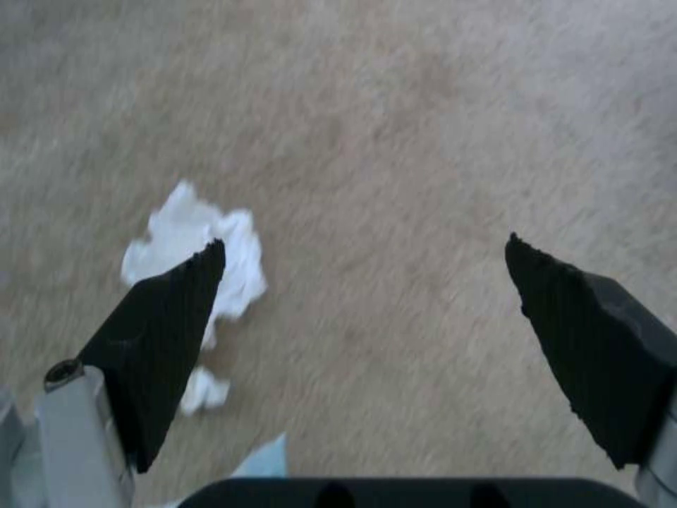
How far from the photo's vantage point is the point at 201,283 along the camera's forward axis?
104 mm

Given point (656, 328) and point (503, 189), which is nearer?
point (656, 328)

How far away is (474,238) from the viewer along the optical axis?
0.24m

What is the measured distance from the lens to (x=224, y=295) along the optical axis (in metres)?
0.21

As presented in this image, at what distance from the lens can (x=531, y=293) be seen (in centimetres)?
10.8

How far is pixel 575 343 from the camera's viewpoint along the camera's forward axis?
8.9cm

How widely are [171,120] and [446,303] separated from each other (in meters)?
0.27

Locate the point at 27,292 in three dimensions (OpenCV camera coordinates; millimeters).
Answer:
(-209, 19, 229)

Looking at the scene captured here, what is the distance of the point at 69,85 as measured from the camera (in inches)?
13.34

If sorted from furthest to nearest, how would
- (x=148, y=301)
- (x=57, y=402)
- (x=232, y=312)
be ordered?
(x=232, y=312)
(x=148, y=301)
(x=57, y=402)

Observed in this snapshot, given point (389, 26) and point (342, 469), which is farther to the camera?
point (389, 26)

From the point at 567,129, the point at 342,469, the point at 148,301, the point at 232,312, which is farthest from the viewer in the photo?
the point at 567,129

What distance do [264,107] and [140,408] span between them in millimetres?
276

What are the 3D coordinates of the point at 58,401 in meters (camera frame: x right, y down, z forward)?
(-0.052, 0.020, 0.063)

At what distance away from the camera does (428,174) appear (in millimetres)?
275

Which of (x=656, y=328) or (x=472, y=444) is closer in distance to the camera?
(x=656, y=328)

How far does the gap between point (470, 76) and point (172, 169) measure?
28.2cm

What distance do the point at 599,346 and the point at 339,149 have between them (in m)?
0.23

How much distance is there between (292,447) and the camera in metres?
0.18

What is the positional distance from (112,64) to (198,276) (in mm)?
354

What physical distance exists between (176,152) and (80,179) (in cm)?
7.6

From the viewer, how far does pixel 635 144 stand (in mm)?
285

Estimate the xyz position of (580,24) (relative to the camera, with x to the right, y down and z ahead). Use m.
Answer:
(0.267, -0.190, 0.376)
